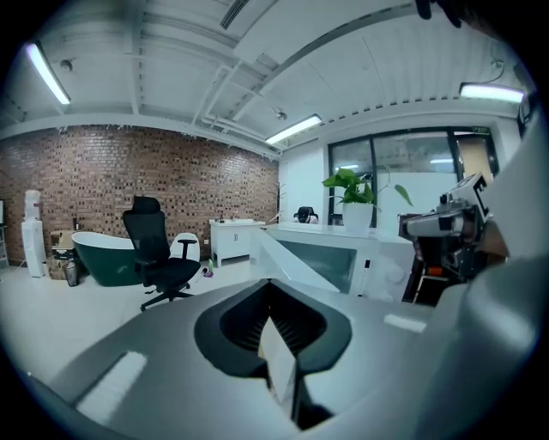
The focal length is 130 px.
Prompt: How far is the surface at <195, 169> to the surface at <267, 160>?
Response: 1.82 m

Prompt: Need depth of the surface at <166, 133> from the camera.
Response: 1.69 m

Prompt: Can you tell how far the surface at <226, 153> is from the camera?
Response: 2.51 m

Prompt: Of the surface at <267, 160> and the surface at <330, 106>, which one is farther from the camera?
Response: the surface at <267, 160>

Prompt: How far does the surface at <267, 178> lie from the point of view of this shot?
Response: 3.25 m

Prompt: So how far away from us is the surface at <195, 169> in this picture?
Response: 2.12 m

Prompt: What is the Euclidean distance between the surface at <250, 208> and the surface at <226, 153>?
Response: 1.32 m

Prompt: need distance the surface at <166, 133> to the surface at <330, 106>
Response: 2.94 m

